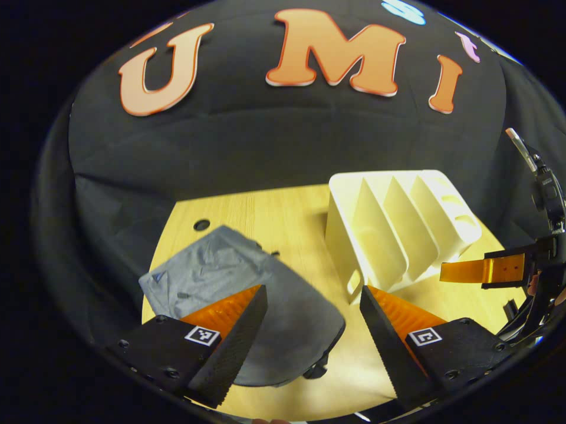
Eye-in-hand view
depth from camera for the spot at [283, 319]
12.7 inches
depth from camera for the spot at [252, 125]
18.3 inches
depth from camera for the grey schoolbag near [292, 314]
12.8 inches
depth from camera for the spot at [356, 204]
17.8 inches
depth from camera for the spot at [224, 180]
24.4 inches
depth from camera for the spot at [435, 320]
2.5 inches
